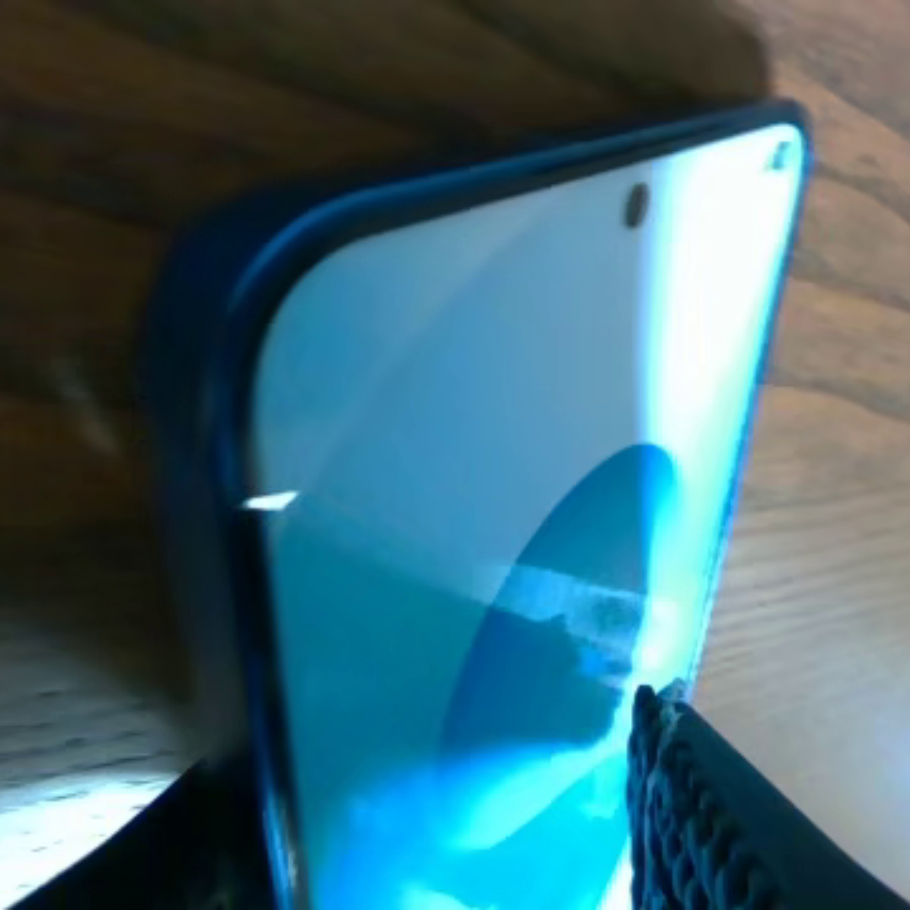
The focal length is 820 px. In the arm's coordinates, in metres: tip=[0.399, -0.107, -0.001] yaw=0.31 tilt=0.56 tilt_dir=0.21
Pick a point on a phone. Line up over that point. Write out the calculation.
Phone: at (461, 342)
Where the gripper would land: (469, 745)
Gap right in the picture ≈ -0.001 m
Gap up in the picture ≈ 0.050 m
Picture right, in the arm's axes = (cos(yaw), sin(yaw)) = (cos(0.31), sin(0.31)) = (0.952, 0.305)
Picture up, in the arm's axes = (-sin(yaw), cos(yaw)) = (-0.305, 0.952)
Move = gap right × picture right + gap up × picture up = -0.001 × (0.952, 0.305) + 0.050 × (-0.305, 0.952) = (-0.016, 0.047) m
Target = tip + move = (0.399, -0.107) + (-0.016, 0.047) = (0.383, -0.060) m
Distance to move = √((-0.016)² + 0.047²) = 0.050 m
Lined up before the move (within 0.02 m)? 0.050 ≥ 0.02, so no
